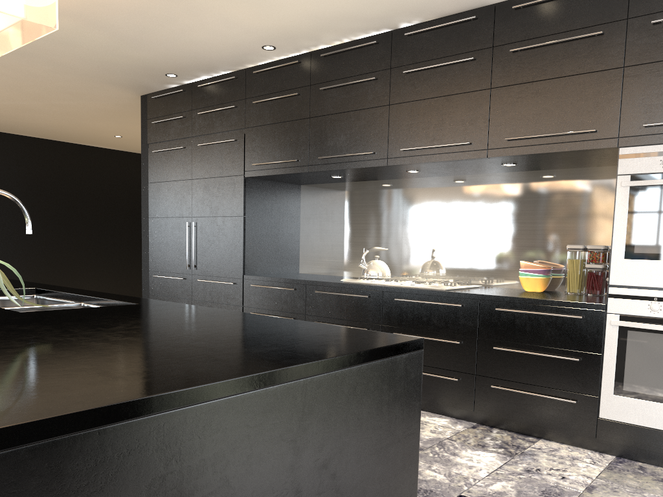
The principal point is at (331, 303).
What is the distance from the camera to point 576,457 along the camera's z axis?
3.02m

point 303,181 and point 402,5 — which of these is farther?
point 303,181

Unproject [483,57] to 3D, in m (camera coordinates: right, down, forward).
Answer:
(0.90, -1.45, 3.38)

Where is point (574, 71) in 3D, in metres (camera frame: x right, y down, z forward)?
(1.30, -1.24, 3.06)

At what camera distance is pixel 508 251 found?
4.07 metres

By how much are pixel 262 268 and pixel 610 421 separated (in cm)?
301

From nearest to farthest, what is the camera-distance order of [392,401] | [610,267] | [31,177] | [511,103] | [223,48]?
[392,401], [610,267], [511,103], [223,48], [31,177]

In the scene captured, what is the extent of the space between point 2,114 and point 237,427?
7.27 m

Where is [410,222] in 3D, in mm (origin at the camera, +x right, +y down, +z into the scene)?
(634, -647, 4567)

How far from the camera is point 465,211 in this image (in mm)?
4257

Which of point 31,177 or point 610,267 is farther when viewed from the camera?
point 31,177

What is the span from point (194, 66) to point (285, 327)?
12.4 ft

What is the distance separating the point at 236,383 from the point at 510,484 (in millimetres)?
2039

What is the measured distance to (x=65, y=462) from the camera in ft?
2.62

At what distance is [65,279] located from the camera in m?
8.74

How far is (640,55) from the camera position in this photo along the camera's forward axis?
112 inches

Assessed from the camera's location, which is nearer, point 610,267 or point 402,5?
point 610,267

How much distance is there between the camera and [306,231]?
208 inches

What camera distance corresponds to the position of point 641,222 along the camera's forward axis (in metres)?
2.90

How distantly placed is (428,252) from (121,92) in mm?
3452

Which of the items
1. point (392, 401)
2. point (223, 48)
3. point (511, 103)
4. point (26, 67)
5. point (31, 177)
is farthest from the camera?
point (31, 177)

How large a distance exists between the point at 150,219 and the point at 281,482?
499 cm

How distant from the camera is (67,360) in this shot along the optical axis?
1.13 m
